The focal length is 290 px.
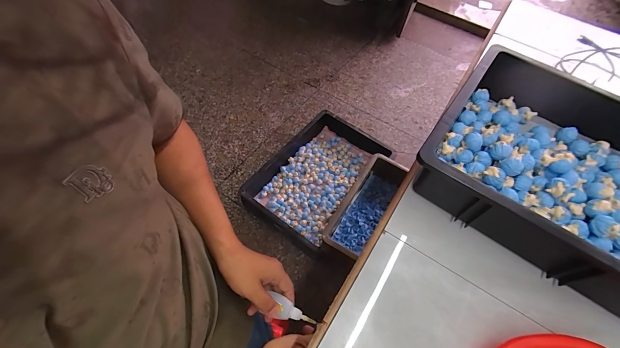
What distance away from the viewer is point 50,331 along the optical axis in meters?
0.214

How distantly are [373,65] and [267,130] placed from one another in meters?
0.780

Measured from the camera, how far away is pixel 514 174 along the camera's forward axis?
409mm

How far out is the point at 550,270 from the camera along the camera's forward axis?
0.365 metres

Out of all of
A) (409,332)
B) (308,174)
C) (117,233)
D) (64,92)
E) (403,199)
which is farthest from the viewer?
(308,174)

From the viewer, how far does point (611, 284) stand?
0.316 m

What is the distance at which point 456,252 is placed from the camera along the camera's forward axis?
38.7 cm

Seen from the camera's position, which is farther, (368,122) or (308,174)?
(368,122)

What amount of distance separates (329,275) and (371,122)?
2.625 feet

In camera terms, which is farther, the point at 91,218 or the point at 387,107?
the point at 387,107

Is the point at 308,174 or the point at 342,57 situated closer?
the point at 308,174

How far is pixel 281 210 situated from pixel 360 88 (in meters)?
0.861

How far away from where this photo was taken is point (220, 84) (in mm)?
1564

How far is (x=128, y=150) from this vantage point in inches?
9.61

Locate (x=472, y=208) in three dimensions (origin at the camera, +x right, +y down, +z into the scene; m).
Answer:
(0.210, 0.045, 0.369)

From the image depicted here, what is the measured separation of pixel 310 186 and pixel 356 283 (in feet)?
2.908

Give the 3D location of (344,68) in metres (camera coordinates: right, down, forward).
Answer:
(0.204, -0.612, 1.693)

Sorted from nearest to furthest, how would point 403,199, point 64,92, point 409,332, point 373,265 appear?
point 64,92 < point 409,332 < point 373,265 < point 403,199

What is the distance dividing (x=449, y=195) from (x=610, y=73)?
60.7cm

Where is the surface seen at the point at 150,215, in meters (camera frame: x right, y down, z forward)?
(-0.148, 0.039, 0.272)

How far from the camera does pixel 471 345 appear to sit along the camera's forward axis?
329 millimetres

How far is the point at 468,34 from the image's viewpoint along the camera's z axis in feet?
6.437

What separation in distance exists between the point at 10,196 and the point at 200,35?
190.1cm
